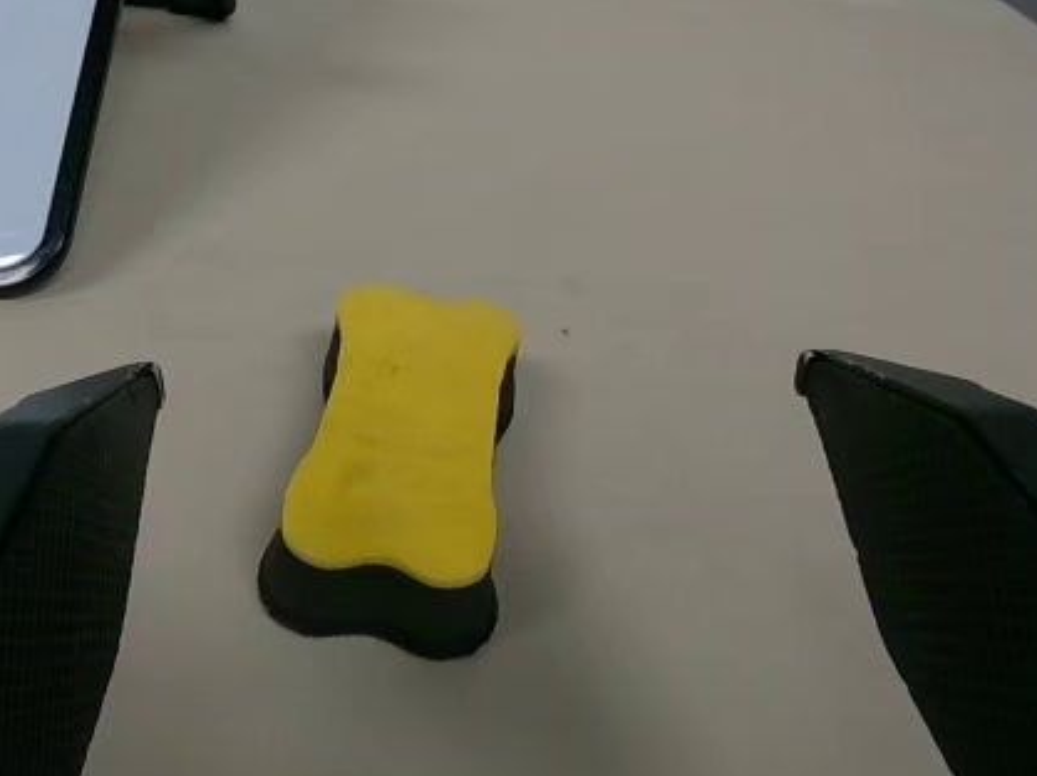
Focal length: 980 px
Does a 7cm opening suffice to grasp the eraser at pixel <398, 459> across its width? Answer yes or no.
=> Yes
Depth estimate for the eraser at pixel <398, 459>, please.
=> ~17.6cm
